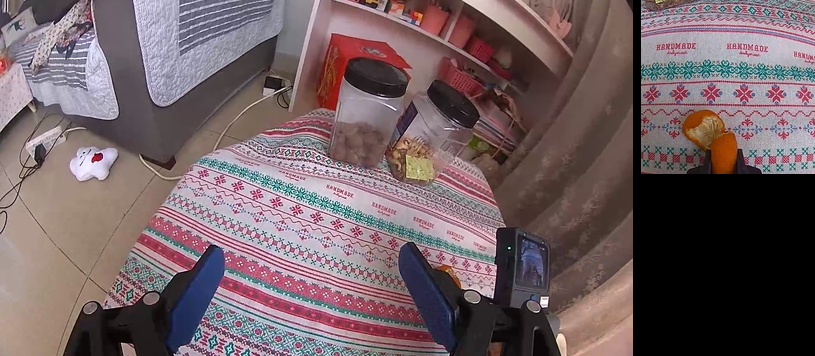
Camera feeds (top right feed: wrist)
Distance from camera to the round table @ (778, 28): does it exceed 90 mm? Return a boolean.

True

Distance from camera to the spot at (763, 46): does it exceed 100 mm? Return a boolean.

True

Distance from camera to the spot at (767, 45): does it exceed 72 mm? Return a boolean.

True

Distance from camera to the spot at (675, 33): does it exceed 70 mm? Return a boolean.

True

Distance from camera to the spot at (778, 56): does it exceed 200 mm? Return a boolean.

False

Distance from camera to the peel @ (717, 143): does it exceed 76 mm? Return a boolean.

True

